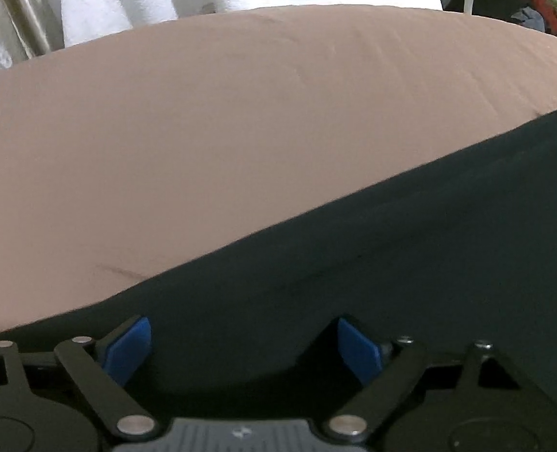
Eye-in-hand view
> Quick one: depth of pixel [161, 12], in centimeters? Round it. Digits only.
64
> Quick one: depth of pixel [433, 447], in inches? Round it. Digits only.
2
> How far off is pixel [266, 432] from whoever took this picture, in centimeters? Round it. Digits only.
6
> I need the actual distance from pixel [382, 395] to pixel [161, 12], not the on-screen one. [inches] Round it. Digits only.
31
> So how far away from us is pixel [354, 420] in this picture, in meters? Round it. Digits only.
0.06
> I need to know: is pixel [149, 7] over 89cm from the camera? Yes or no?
no
